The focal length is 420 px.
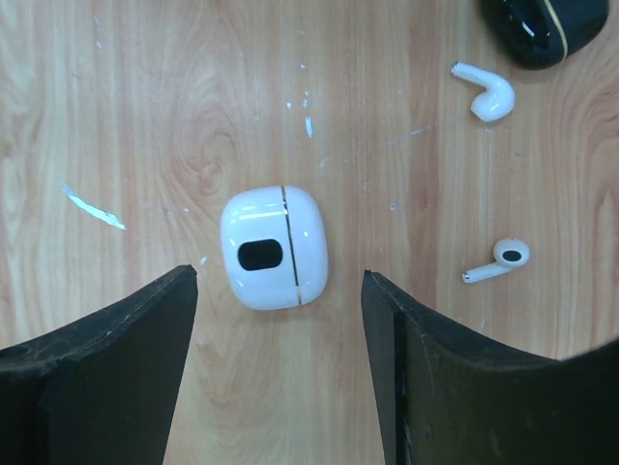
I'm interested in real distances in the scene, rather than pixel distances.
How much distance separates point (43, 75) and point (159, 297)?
0.137 metres

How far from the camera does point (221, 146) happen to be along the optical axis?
0.189 meters

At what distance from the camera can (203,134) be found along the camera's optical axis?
0.615ft

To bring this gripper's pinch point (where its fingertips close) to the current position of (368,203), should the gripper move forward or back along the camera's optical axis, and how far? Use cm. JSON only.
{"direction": "forward", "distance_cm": 4.8}

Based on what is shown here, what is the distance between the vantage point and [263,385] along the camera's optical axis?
0.204 m

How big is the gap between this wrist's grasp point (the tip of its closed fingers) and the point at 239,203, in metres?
0.043

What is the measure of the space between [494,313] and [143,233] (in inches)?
6.87

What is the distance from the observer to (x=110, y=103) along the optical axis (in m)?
0.183

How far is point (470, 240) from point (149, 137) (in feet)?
0.521

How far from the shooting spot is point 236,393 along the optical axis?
0.668ft

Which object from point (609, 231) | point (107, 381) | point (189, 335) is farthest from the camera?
point (609, 231)

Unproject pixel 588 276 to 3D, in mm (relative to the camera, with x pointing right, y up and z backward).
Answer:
(139, -22, -210)

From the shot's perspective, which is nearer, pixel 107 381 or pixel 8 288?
pixel 107 381

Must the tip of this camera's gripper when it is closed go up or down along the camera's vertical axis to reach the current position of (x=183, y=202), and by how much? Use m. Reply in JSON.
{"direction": "up", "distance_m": 0.031}

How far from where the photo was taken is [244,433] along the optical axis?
0.206m

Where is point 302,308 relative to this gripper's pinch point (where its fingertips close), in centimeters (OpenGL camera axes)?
(0.8, -1.9, -5.2)

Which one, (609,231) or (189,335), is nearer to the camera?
(189,335)

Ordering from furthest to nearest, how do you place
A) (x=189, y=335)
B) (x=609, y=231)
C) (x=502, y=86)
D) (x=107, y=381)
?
1. (x=609, y=231)
2. (x=502, y=86)
3. (x=189, y=335)
4. (x=107, y=381)

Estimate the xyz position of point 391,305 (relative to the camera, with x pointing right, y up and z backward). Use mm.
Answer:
(21, -19, -107)

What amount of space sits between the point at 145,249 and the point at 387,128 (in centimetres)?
12.6

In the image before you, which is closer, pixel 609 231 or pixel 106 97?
pixel 106 97

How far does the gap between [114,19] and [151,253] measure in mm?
105

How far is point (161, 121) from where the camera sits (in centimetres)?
18.5

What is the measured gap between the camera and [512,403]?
5.0 centimetres

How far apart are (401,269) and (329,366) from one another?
0.059 metres

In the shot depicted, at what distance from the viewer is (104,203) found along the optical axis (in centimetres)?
18.8

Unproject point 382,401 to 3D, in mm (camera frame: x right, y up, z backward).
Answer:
(20, -48, -118)
